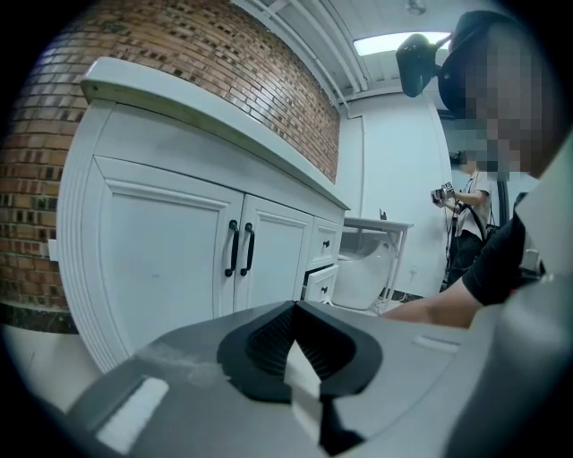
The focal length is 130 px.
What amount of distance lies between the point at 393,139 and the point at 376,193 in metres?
0.814

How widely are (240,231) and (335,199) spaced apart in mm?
451

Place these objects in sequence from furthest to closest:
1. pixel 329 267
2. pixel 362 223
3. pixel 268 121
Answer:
pixel 362 223 → pixel 268 121 → pixel 329 267

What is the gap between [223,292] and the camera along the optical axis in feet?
0.877

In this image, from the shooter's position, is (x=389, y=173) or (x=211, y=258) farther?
(x=389, y=173)

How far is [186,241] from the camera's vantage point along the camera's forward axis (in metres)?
0.208

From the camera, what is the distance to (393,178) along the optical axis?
4.313ft

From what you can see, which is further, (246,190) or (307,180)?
(307,180)

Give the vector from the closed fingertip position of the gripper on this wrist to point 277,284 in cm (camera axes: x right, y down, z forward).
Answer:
(-4.8, 11.8, 29.6)

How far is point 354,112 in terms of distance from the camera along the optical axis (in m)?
1.588

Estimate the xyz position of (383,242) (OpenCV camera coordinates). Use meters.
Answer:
(0.738, 0.099, 0.952)

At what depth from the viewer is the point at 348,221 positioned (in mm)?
1081

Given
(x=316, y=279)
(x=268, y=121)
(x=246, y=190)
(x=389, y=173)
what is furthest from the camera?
(x=389, y=173)

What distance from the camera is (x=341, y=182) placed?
168.0 centimetres

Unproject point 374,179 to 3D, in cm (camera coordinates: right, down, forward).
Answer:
(102.6, -62.6, 144.3)

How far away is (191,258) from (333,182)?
1785 millimetres

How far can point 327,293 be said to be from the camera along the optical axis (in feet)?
2.079

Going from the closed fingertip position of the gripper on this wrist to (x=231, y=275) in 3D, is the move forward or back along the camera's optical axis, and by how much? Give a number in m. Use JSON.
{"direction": "forward", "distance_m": 0.167}

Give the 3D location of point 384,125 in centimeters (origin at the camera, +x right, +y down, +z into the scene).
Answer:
(128.2, -143.6, 134.9)

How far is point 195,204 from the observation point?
0.696 ft

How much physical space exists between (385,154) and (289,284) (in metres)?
1.894

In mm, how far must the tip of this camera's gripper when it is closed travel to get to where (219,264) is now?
217

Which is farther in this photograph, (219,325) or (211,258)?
(211,258)

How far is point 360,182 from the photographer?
60.66 inches

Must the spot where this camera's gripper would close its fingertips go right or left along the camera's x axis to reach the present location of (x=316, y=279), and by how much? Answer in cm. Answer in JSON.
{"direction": "right", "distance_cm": 9.5}

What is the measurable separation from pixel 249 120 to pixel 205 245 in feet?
0.845

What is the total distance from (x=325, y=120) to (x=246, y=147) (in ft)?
5.657
